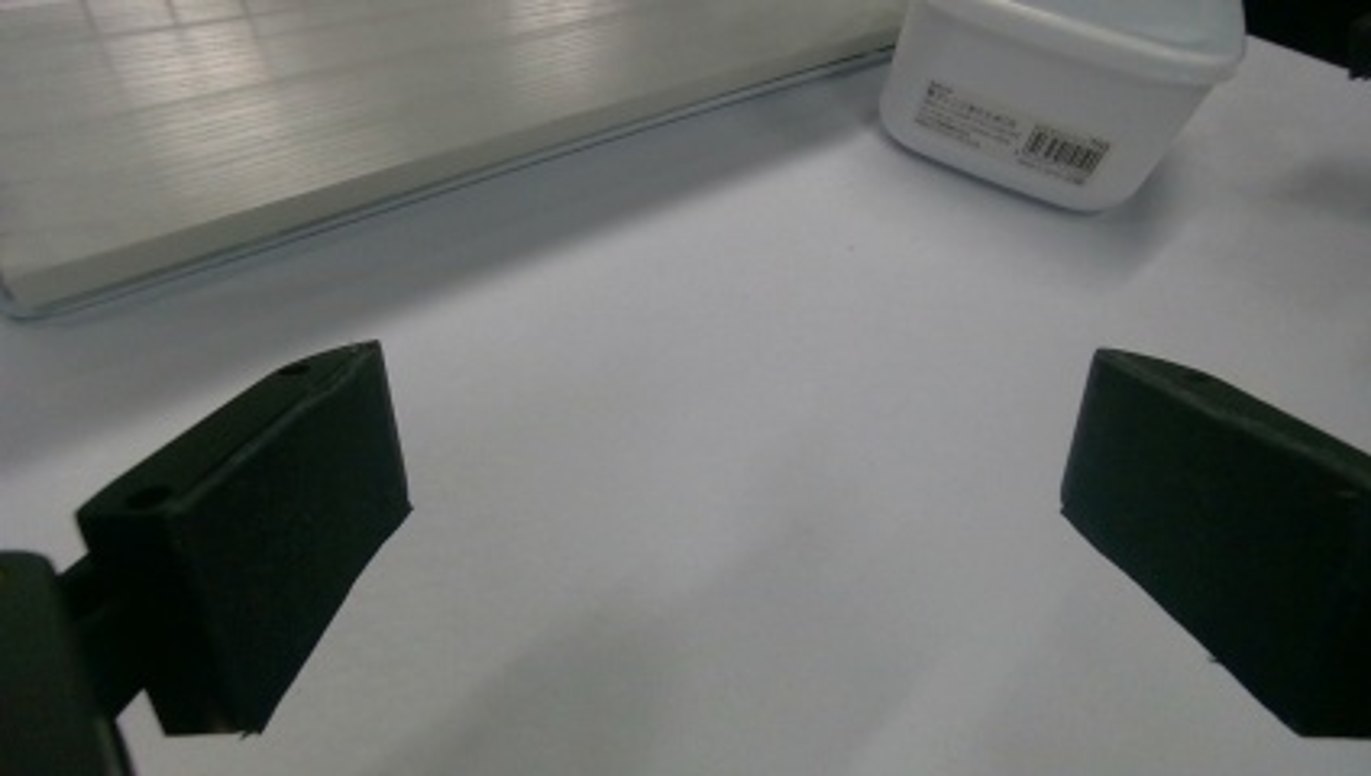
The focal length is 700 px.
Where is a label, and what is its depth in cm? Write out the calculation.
Pixel: (1058, 153)
Opposite edges: (923, 103), (1097, 165)
Apparent size = √((1097 − 923)² + (165 − 103)²) = 185 px
Real size ≈ 6.7 cm
Distance from the camera = focal length × real size ÷ apparent size = 700 × 6.7 ÷ 185 = 25.4 cm
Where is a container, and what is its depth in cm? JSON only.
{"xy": [1046, 92], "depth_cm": 24.5}
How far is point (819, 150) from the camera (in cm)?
28.2
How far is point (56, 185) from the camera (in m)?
0.185
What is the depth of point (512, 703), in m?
0.128
